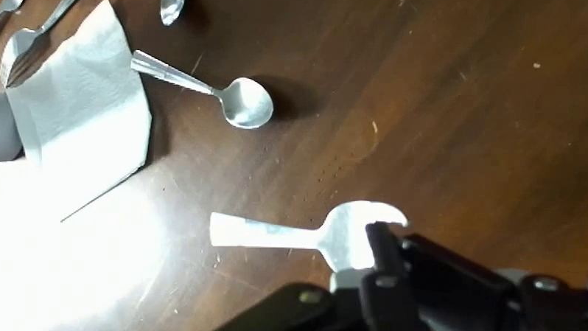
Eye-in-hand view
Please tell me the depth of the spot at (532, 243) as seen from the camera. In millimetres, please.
Approximately 291 millimetres.

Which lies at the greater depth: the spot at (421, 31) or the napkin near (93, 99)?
The napkin near (93, 99).

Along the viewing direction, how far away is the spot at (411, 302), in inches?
Approximately 4.4 inches.

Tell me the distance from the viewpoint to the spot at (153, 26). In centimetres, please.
Approximately 45.4 centimetres.

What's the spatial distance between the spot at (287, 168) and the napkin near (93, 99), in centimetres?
Approximately 21.6 centimetres.

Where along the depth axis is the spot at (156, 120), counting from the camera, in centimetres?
Approximately 45.3 centimetres.

